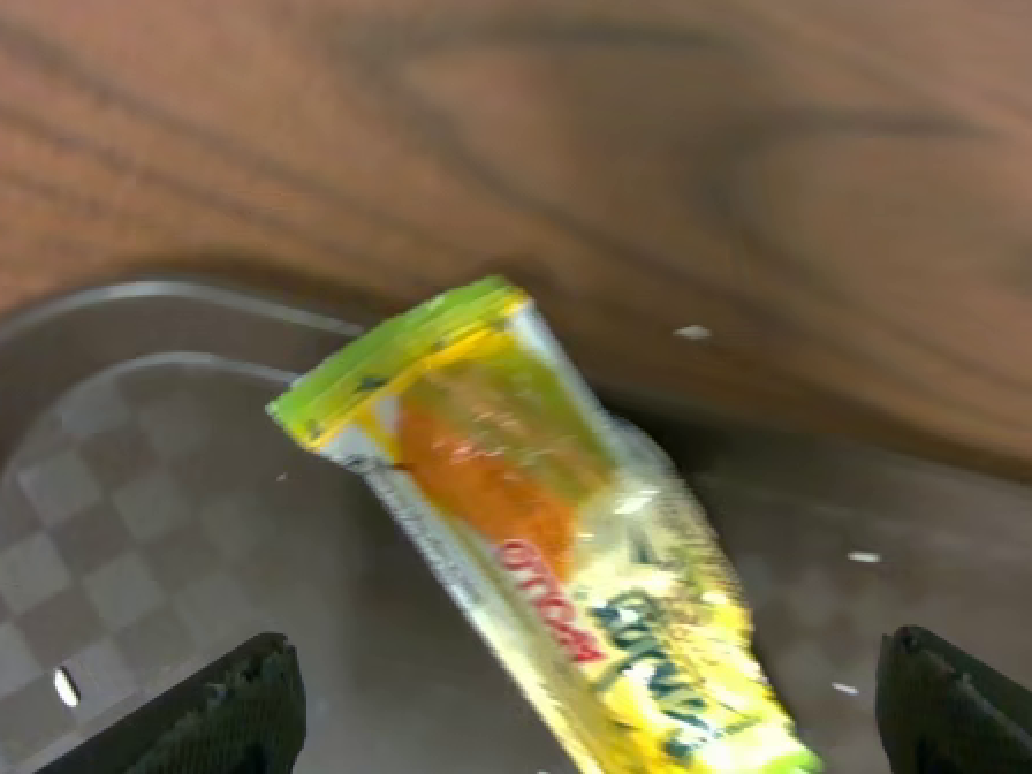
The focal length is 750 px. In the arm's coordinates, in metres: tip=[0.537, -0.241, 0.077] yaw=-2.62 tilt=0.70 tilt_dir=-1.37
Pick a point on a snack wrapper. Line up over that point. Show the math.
Snack wrapper: at (540, 501)
Spot straight below the gripper: (499, 627)
Offset right in the image ≈ 0.008 m
Offset up in the image ≈ 0.026 m
Image right, in the arm's axes = (cos(yaw), sin(yaw)) = (cos(-2.62), sin(-2.62)) = (-0.867, -0.498)
Image up, in the arm's axes = (-sin(yaw), cos(yaw)) = (0.498, -0.867)
Move = offset right × image right + offset up × image up = 0.008 × (-0.867, -0.498) + 0.026 × (0.498, -0.867) = (0.006, -0.027) m
Goal = tip + move = (0.537, -0.241) + (0.006, -0.027) = (0.543, -0.268) m
Length of the move = √(0.006² + (-0.027)²) = 0.028 m
Lined up before moving (within 0.02 m)? 0.028 ≥ 0.02, so no
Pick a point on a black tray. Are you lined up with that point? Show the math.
Black tray: at (100, 528)
Spot straight below the gripper: (499, 627)
Offset right in the image ≈ -0.081 m
Offset up in the image ≈ 0.020 m
Image right, in the arm's axes = (cos(yaw), sin(yaw)) = (cos(-2.62), sin(-2.62)) = (-0.867, -0.498)
Image up, in the arm's axes = (-sin(yaw), cos(yaw)) = (0.498, -0.867)
Move = offset right × image right + offset up × image up = -0.081 × (-0.867, -0.498) + 0.020 × (0.498, -0.867) = (0.080, 0.023) m
Goal = tip + move = (0.537, -0.241) + (0.080, 0.023) = (0.617, -0.218) m
Length of the move = √(0.080² + 0.023²) = 0.083 m
Lined up (within 0.02 m)? 0.083 ≥ 0.02, so no
